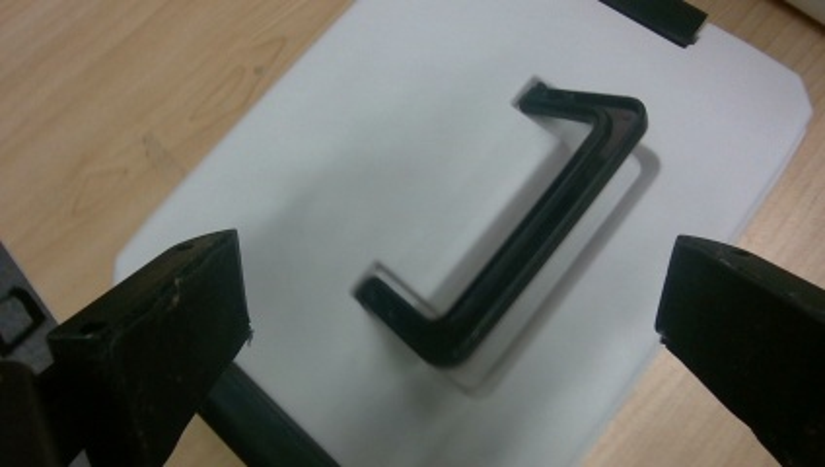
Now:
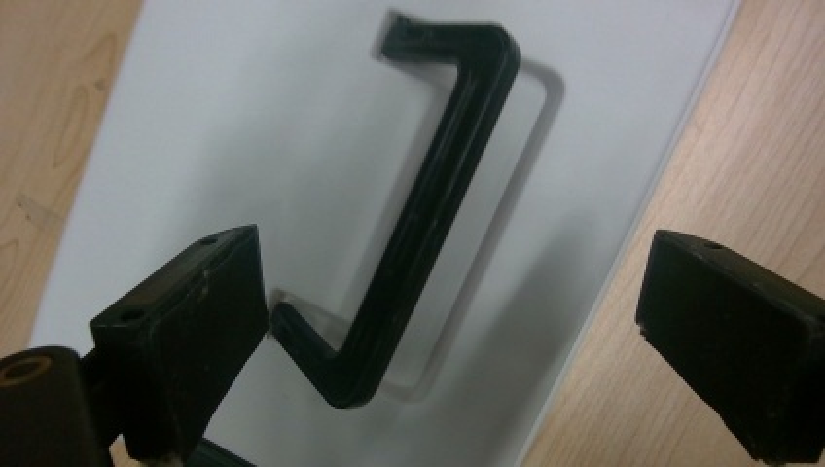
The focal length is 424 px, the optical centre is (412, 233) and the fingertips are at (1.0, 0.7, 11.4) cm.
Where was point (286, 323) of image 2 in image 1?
[381, 294]
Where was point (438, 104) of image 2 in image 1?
[556, 154]
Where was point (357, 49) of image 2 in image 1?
[500, 98]
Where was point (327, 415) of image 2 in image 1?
[397, 384]
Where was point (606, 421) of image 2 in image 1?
out of view
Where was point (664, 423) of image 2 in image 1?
out of view
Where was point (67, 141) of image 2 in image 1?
[210, 103]
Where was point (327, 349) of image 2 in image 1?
[423, 317]
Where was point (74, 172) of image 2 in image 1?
[206, 128]
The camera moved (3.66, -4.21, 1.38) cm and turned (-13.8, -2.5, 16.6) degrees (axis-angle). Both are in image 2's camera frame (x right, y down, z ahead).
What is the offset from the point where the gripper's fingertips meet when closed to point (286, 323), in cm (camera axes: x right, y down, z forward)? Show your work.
In image 1: (381, 294)
Lens distortion: small
Without the rotation = (381, 294) rotated by (13.8, 2.5, -16.6) degrees = (403, 196)
Disparity in y = 196 - 323 = -127 px
Pixels from centre = 196 - 233 = -37 px
Depth = (focal length · move down - pixels from centre · move ahead) / disparity = (424 · (-4.21) - (-37) · 1.38) / (-127) = (-1785.04 - (-51.06)) / (-127) = -1733.98 / (-127) = 13.7 cm
Right of the camera = (x - centre x) · depth / focal length = (286 - 412) · 13.7 / 424 = -4.1 cm
Down from the camera = (y - centre y) · depth / focal length = (323 - 233) · 13.7 / 424 = 2.9 cm
From the fingertips = (right, down, depth) - fingertips = (-4.1, 2.9, 13.7) - (1.0, 0.7, 11.4) = (-5.1, 2.2, 2.3) cm
Would closing now pinch that exact spot? no
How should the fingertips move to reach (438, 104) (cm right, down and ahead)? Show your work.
In image 1: (556, 154)
Lens distortion: small
Without the rotation = (556, 154) rotated by (13.8, 2.5, -16.6) degrees = (544, -6)
Disparity in y = -6 - 104 = -110 px
Pixels from centre = -6 - 233 = -239 px
Depth = (focal length · move down - pixels from centre · move ahead) / disparity = (424 · (-4.21) - (-239) · 1.38) / (-110) = (-1785.04 - (-329.82)) / (-110) = -1455.22 / (-110) = 13.2 cm
Right of the camera = (x - centre x) · depth / focal length = (438 - 412) · 13.2 / 424 = 0.8 cm
Down from the camera = (y - centre y) · depth / focal length = (104 - 233) · 13.2 / 424 = -4.0 cm
From the fingertips = (right, down, depth) - fingertips = (0.8, -4.0, 13.2) - (1.0, 0.7, 11.4) = (-0.2, -4.7, 1.8) cm
Would closing now pinch that exact spot? no
